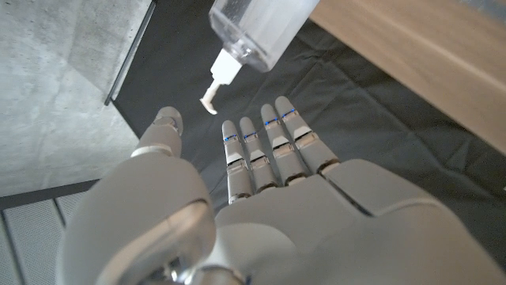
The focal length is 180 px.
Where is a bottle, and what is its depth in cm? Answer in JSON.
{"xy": [257, 24], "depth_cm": 19.0}
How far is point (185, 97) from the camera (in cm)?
77.1
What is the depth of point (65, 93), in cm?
87.6
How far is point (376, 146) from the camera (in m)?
0.489
